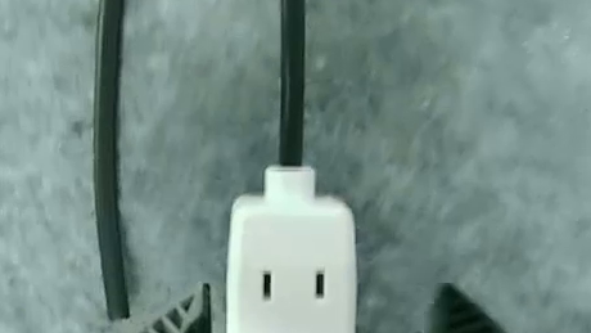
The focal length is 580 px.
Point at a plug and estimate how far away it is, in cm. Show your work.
Pixel: (291, 255)
Edges: (226, 287), (356, 289)
Apparent span = √((356 − 226)² + (289 − 287)²) = 130 px
True span ≈ 2.9 cm
Depth = focal length × true span ÷ apparent span = 580 × 2.9 ÷ 130 = 12.9 cm
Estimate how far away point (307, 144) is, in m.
0.148
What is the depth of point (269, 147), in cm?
14.8
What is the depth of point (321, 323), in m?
0.127
